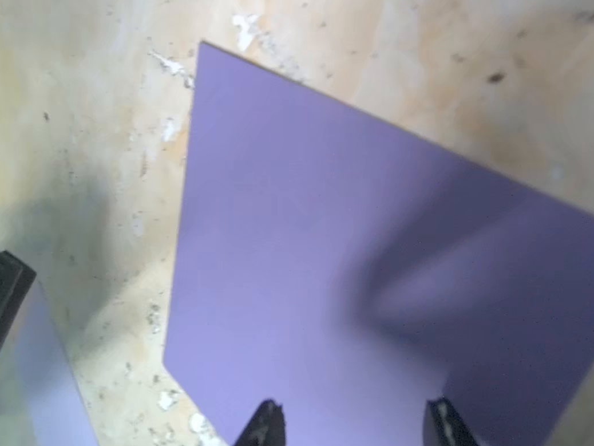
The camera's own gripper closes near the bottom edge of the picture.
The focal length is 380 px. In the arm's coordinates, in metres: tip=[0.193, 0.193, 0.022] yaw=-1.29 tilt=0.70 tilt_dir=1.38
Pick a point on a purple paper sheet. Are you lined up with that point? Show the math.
Purple paper sheet: at (380, 278)
Where the gripper would land if lowered vertically: (383, 383)
Gap right in the picture ≈ -0.002 m
Gap up in the picture ≈ 0.030 m
Picture right, in the arm's axes = (cos(yaw), sin(yaw)) = (cos(-1.29), sin(-1.29)) = (0.277, -0.961)
Picture up, in the arm's axes = (-sin(yaw), cos(yaw)) = (0.961, 0.277)
Move = gap right × picture right + gap up × picture up = -0.002 × (0.277, -0.961) + 0.030 × (0.961, 0.277) = (0.028, 0.010) m
New position = tip + move = (0.193, 0.193) + (0.028, 0.010) = (0.221, 0.203) m
Length of the move = √(0.028² + 0.010²) = 0.030 m
Lined up (within 0.02 m)? 0.030 ≥ 0.02, so no
